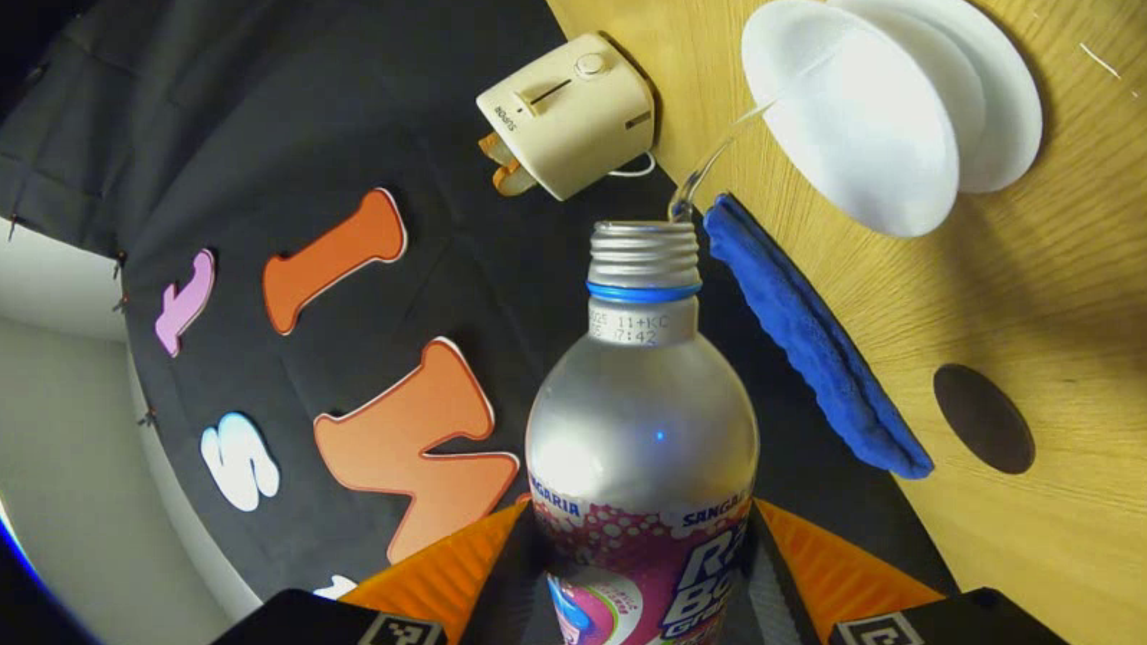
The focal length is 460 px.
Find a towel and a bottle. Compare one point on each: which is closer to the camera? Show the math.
Towel: at (804, 329), depth: about 39.9 cm
Bottle: at (644, 420), depth: about 9.3 cm
Compare the depths: 9.3 < 39.9
Closer: bottle
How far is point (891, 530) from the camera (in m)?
0.49
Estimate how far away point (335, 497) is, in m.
0.56
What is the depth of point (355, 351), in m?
0.61
